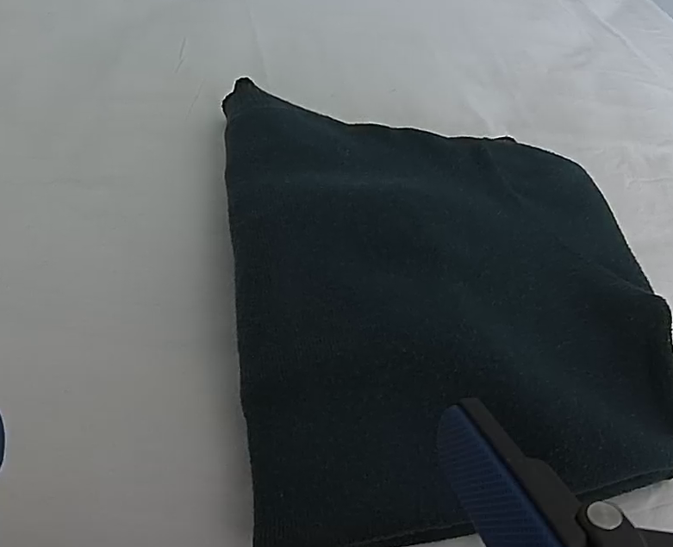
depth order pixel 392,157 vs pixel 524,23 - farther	pixel 524,23
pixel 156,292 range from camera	0.28 m
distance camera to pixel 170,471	0.22 m
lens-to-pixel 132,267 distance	0.28 m
